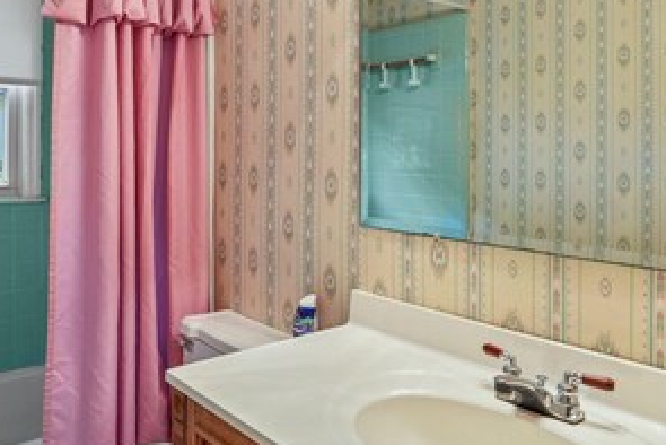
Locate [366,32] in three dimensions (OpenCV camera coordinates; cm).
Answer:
(8, -49, 150)

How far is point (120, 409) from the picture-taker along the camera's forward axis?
1.85 m

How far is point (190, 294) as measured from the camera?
1958 millimetres

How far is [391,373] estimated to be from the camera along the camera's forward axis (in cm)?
122

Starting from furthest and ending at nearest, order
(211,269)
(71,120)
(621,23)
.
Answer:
(211,269) > (71,120) > (621,23)

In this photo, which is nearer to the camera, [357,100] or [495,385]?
[495,385]

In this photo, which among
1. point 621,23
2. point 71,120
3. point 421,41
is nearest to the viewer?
point 621,23

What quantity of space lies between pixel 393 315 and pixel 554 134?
1.77 ft

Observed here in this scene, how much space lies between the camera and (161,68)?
6.08 ft

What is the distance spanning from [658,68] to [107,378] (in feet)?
5.22

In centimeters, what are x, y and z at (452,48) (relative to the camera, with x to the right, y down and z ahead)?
(26, -39, 134)

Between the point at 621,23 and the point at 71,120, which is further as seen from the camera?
the point at 71,120

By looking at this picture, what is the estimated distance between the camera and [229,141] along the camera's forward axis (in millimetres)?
1965

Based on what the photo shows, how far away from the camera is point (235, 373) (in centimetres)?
117

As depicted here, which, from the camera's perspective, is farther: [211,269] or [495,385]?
[211,269]

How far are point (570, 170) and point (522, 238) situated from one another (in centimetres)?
16

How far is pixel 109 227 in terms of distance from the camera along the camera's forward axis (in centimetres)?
172

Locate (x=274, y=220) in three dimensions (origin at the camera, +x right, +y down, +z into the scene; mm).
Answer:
(-186, -16, 1818)

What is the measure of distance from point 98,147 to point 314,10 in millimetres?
746

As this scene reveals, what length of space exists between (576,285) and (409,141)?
1.54 feet

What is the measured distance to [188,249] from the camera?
6.36ft

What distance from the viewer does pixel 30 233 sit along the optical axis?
244 centimetres

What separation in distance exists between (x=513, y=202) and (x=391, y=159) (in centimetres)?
32
